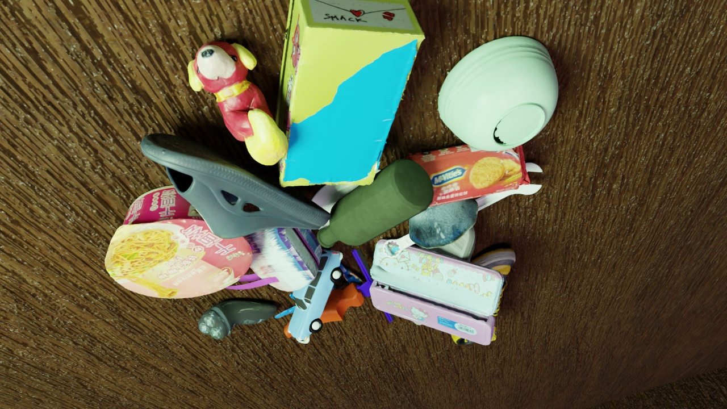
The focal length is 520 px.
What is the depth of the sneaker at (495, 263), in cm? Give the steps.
Edge pixels: (496, 246), (472, 343)
Physical size across the line of sight ≈ 19.5 cm
Size in pixels = √((496 − 472)² + (343 − 246)²) = 100 px
Distance = focal length × physical size ÷ size in pixels = 520 × 19.5 ÷ 100 = 101.4 cm
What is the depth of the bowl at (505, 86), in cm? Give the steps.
Edge pixels: (438, 93), (558, 93)
Physical size across the line of sight ≈ 14.6 cm
Size in pixels = 558 − 438 = 120 px
Distance = focal length × physical size ÷ size in pixels = 520 × 14.6 ÷ 120 = 63.3 cm
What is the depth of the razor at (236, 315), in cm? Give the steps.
Edge pixels: (200, 331), (270, 301)
Physical size across the line of sight ≈ 13.2 cm
Size in pixels = √((270 − 200)² + (331 − 301)²) = 76 px
Distance = focal length × physical size ÷ size in pixels = 520 × 13.2 ÷ 76 = 90.3 cm
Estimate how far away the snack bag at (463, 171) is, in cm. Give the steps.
Edge pixels: (408, 157), (533, 171)
Physical size across the line of sight ≈ 17.4 cm
Size in pixels = √((533 − 408)² + (171 − 157)²) = 126 px
Distance = focal length × physical size ÷ size in pixels = 520 × 17.4 ÷ 126 = 71.8 cm
